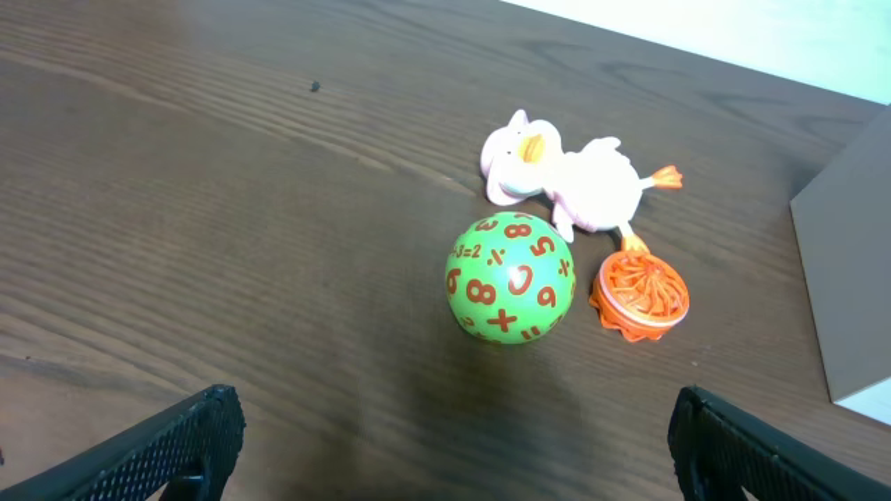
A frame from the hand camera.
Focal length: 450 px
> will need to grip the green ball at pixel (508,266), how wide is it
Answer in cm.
6.0 centimeters
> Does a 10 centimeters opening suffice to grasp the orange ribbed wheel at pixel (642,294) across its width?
Yes
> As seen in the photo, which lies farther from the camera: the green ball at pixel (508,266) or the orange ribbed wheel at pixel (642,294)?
The orange ribbed wheel
